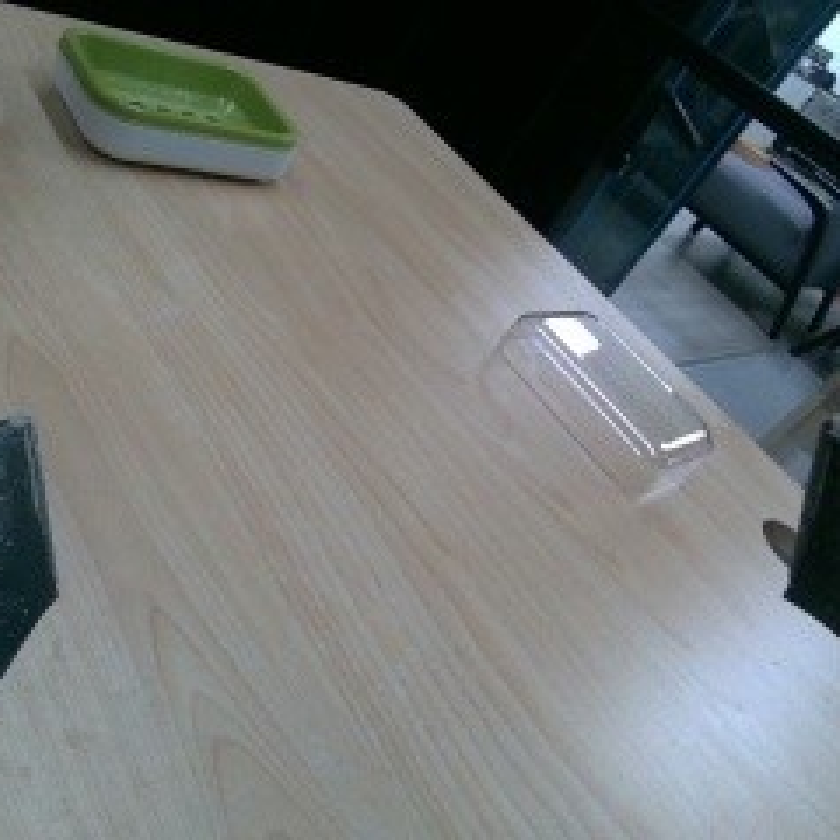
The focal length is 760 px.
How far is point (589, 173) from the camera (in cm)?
136.9
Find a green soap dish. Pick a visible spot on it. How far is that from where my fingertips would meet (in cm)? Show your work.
Where the fingertips would meet: at (440, 463), depth ≈ 11.2 cm
Green soap dish: at (166, 110), depth ≈ 42.8 cm
Forward = object depth − fingertip depth = 42.8 − 11.2 = 31.6 cm
Right of the fingertips ≈ -13.0 cm
Down from the fingertips ≈ -18.1 cm
Total distance = √(forward² + right² + down²) = √(31.6² + (-13.0)² + (-18.1)²) = 38.7 cm
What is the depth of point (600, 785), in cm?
26.7
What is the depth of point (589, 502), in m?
0.391
